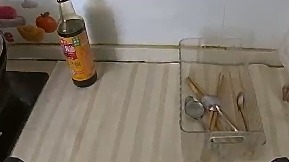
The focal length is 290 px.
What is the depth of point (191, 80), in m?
0.69
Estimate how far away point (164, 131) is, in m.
0.59
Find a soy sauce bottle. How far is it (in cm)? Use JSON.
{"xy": [75, 40], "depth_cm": 60.3}
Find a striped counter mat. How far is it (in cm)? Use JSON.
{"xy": [115, 132], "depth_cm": 59.2}
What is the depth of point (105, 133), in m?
0.59
